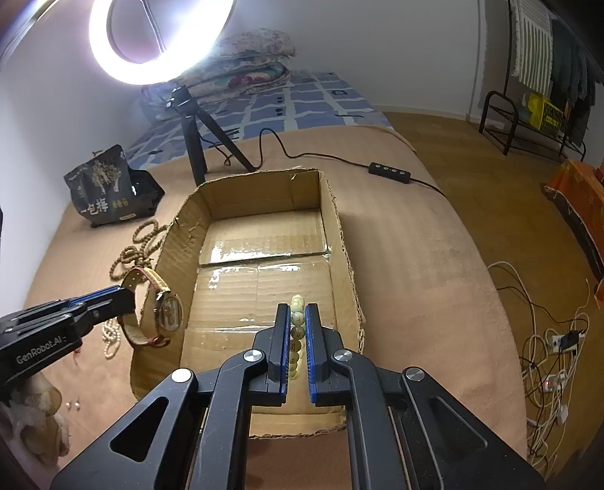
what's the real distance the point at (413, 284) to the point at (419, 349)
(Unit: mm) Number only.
72
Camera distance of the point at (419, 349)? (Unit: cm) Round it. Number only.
18
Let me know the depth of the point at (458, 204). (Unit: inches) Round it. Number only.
30
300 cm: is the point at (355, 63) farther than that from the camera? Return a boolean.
false
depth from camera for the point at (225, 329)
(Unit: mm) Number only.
214
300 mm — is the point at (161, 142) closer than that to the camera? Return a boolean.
false
